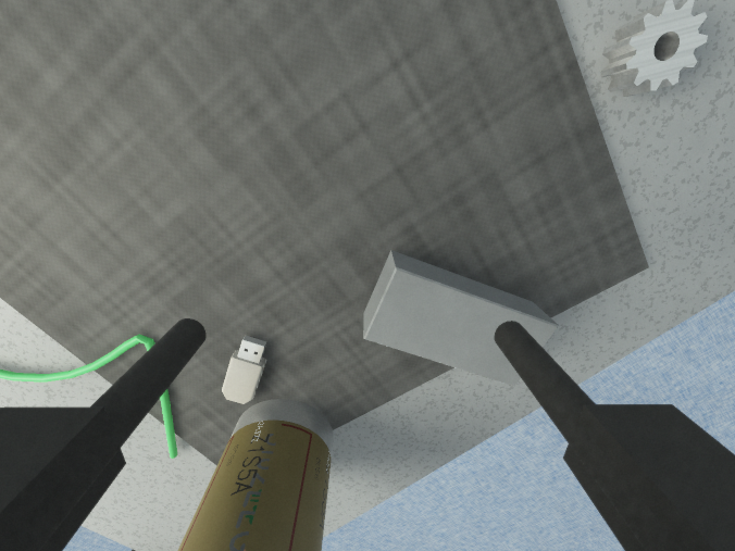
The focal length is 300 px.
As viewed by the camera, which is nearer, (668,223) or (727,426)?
(668,223)

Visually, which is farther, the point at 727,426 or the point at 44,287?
the point at 727,426

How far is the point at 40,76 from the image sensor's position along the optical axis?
0.113 meters

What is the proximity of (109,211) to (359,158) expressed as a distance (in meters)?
0.116

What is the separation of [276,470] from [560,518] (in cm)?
200.2

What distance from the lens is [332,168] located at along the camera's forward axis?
0.420ft

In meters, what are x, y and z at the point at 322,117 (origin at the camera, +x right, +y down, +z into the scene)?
(-0.019, -0.065, 0.120)

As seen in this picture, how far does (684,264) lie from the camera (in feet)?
0.493

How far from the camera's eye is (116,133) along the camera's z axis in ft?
0.398

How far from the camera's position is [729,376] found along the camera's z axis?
114.8cm

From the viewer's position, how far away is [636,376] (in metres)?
1.143

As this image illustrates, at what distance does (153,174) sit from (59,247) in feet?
0.207

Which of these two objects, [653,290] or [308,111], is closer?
[308,111]

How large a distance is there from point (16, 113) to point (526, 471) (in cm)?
176.5

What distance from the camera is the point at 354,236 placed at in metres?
0.140

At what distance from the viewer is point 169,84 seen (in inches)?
4.52

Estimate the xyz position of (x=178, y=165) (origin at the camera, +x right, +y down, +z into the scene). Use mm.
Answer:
(-82, -48, 127)
